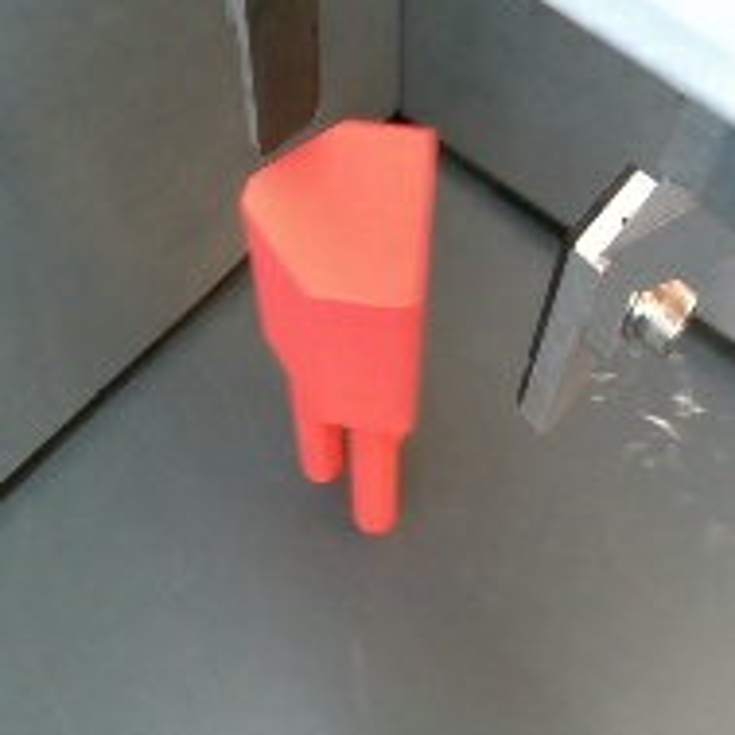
[request] Can you tell how far the surface at (647, 99) is from the camera?
Options: 50.1 centimetres | 26.7 centimetres
[reply] 26.7 centimetres
[request] How far off is the red peg @ (351, 313) from whoever took this picture?
Options: 14.5 centimetres | 4.5 centimetres | 8.0 centimetres
[reply] 14.5 centimetres
[request] In this picture, how far from the camera is the surface at (523, 449)?
Options: 24.2 centimetres | 37.4 centimetres
[reply] 24.2 centimetres
[request] Which one is more in the foreground, the surface at (200, 44) or the surface at (460, 701)?
Options: the surface at (460, 701) | the surface at (200, 44)
[reply] the surface at (460, 701)
[request] Looking at this photo, what's the depth of the surface at (44, 554)?
Options: 46.2 centimetres | 10.8 centimetres | 22.4 centimetres
[reply] 22.4 centimetres
[request] Does the surface at (631, 215) or the surface at (519, 690) sit farther from the camera?
Options: the surface at (519, 690) | the surface at (631, 215)
[reply] the surface at (519, 690)
